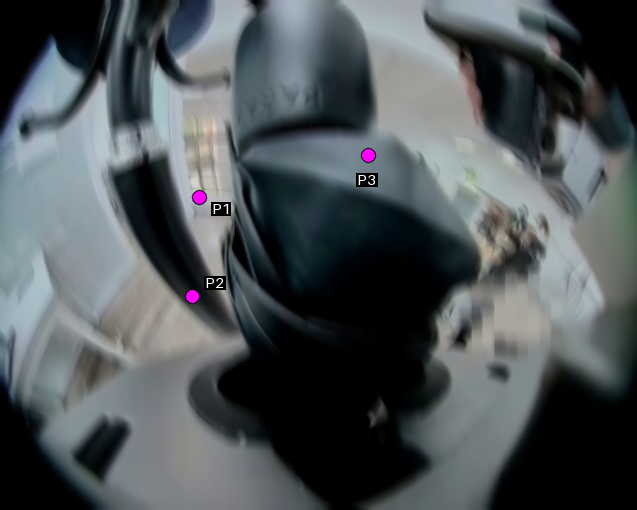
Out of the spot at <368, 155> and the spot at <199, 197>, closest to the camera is the spot at <368, 155>.
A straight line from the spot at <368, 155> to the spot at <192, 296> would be 19.6cm long.
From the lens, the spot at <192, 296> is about 13.2cm away.
